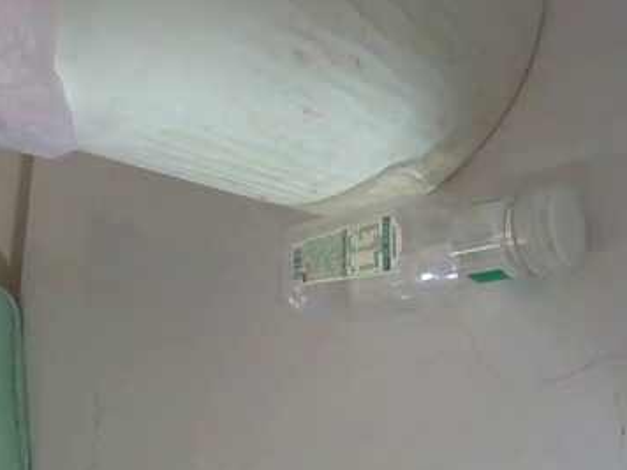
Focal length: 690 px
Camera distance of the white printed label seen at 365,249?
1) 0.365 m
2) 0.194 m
1
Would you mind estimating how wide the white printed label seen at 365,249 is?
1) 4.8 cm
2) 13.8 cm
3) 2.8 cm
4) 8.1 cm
3
